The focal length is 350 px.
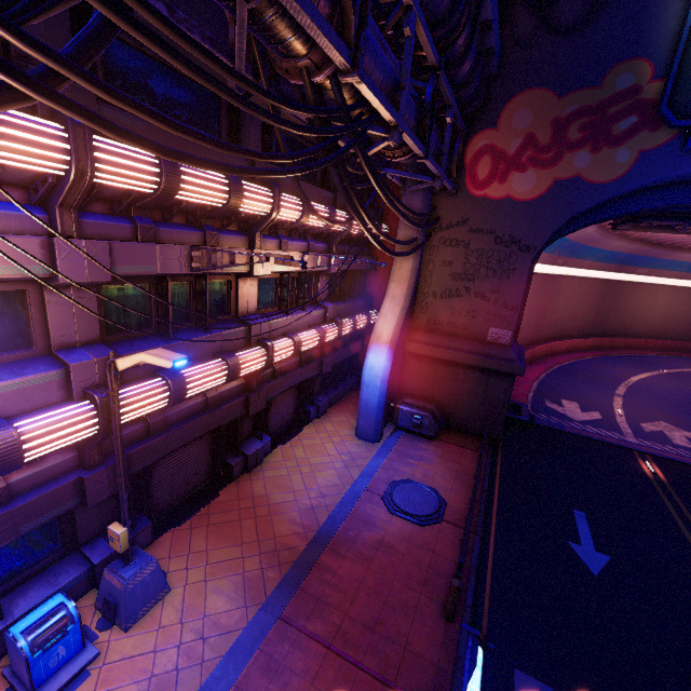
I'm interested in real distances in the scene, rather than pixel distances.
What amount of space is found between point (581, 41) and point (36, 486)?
2064 cm

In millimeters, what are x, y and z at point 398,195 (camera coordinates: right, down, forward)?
(2813, -7872, 18188)

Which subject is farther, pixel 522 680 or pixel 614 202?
pixel 614 202

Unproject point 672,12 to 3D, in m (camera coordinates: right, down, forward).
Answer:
(10.67, -10.88, 11.29)

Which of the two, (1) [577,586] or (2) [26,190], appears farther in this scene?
(1) [577,586]

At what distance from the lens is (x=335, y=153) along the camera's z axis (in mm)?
6652

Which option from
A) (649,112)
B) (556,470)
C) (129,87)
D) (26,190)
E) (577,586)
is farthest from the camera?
(556,470)

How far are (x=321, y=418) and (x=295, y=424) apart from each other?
144cm

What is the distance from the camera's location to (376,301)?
65.4 ft

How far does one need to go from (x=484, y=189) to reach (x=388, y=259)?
599 centimetres

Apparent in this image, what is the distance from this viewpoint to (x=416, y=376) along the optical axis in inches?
677

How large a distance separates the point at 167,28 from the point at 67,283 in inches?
185

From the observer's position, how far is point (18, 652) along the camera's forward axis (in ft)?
19.0

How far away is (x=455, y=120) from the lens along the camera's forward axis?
12.7 m

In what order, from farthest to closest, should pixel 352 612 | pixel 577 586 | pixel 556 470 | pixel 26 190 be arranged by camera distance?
pixel 556 470 > pixel 577 586 > pixel 352 612 > pixel 26 190

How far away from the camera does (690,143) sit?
11461 millimetres

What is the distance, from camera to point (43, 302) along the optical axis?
6.35 meters

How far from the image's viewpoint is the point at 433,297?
16.5 metres

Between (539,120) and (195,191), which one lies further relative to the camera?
(539,120)

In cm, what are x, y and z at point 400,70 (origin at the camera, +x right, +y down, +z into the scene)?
(150, -757, 952)

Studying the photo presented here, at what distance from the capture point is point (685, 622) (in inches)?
344

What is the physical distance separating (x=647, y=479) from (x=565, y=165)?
1348 centimetres

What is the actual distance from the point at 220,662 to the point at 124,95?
30.4 feet
